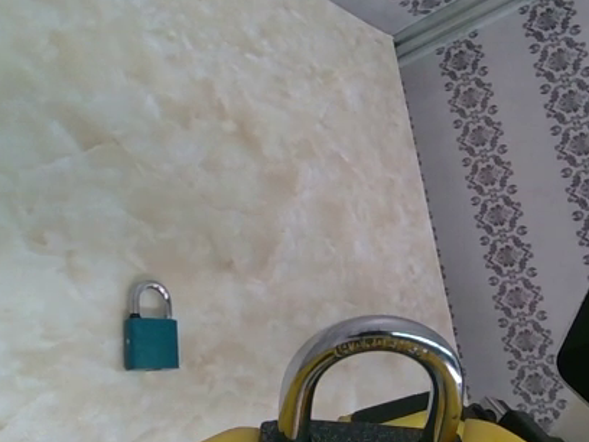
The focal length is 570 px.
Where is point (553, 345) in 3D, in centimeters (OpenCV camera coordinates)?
(34.5, 16.6, 71.8)

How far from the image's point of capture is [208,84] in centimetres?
52.1

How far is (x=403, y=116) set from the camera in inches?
31.52

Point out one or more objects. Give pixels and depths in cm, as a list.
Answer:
- small teal padlock (152, 331): 39.1 cm

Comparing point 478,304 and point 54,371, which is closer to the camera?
point 54,371

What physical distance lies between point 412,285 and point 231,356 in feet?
1.020

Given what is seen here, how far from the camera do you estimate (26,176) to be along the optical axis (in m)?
0.374

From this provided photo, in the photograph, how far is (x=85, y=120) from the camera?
41.7cm

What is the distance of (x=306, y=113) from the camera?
623mm

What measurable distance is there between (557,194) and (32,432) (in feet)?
2.161

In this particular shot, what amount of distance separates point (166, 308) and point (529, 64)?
0.613m

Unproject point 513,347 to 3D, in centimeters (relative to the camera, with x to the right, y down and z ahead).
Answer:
(30.3, 17.4, 75.2)

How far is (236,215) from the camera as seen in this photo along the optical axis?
1.645ft

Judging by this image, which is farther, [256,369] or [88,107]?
[256,369]

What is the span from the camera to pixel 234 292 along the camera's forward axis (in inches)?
18.68

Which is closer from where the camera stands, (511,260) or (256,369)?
(256,369)

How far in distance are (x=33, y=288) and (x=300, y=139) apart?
32.2 centimetres

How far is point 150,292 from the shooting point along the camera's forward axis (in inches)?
16.24
